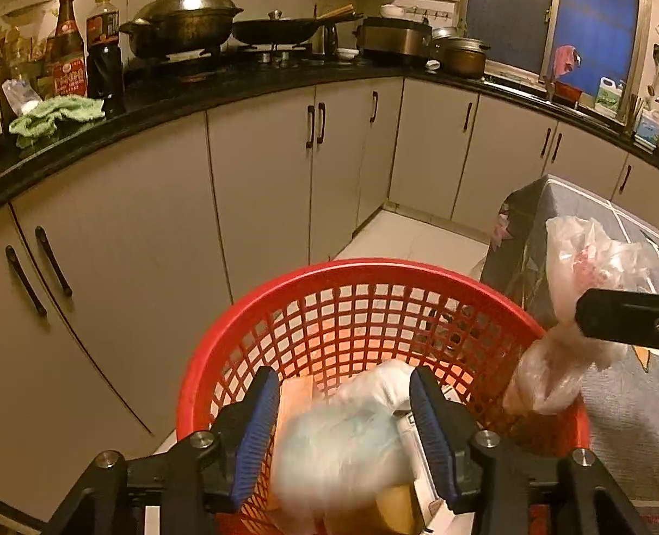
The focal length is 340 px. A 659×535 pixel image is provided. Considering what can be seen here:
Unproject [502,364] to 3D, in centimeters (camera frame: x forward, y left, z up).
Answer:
(19.4, -11.4, -6.3)

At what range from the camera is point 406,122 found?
1.476 m

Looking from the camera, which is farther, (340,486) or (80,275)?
(80,275)

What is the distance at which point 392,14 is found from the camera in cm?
123.1

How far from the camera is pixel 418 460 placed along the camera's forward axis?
0.149 meters

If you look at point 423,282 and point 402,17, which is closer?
point 423,282

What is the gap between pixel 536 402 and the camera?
117mm

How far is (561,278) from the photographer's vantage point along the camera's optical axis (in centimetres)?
11.5

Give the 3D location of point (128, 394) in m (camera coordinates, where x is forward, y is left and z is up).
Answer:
(0.591, 0.441, -0.267)

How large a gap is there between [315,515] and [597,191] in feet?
5.372

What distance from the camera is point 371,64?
116.6cm

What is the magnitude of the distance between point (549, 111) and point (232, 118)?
50.49 inches

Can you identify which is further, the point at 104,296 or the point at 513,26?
the point at 513,26

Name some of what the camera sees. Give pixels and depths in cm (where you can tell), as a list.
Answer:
- red mesh basket [348,306]
- light-blue snack pouch [342,448]: 14.9 cm

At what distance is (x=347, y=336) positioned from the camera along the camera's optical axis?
24.7 centimetres

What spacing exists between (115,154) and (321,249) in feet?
2.984

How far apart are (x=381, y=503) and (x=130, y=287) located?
0.569 m

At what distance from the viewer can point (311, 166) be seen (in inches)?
38.74
